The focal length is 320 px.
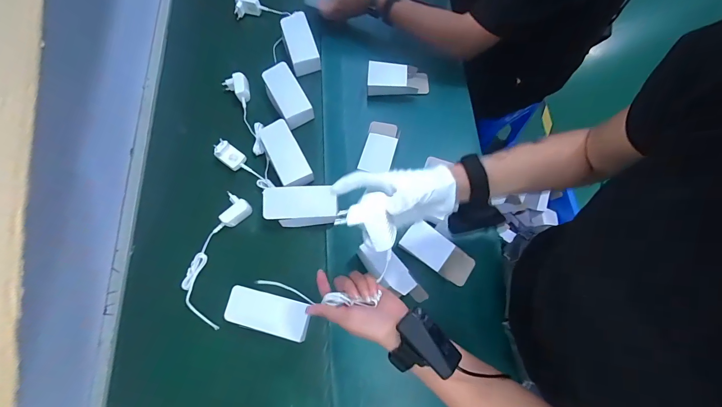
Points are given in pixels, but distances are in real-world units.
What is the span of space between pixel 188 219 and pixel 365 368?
1.672ft

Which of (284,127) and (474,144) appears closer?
(284,127)

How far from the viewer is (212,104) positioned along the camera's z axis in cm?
76.4

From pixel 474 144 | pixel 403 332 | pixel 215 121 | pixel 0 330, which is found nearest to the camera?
pixel 0 330

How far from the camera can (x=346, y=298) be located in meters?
0.41

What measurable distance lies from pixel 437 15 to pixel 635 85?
124.1 cm

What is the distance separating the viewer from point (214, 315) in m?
0.59

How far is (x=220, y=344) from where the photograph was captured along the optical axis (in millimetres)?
709

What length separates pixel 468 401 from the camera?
0.33m

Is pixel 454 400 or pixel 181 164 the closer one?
pixel 454 400

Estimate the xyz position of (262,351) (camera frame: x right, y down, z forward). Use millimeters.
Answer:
(-222, 335, 719)

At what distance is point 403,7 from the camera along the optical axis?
702 mm

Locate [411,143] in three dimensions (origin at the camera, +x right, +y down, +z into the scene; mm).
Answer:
(145, -174, 914)

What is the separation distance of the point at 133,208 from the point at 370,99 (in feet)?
1.91

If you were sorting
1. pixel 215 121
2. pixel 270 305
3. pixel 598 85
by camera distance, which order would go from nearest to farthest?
pixel 270 305, pixel 215 121, pixel 598 85

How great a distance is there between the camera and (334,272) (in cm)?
63.6

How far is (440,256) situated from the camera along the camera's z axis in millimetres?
587

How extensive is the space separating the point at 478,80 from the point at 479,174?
0.60 m

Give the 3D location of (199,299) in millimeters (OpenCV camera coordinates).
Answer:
(-300, 179, 589)

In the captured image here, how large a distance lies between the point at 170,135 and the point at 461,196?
67.1cm

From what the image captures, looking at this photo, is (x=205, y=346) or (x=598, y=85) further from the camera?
(x=598, y=85)

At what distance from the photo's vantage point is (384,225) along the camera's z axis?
1.109 feet

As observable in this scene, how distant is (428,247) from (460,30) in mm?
481
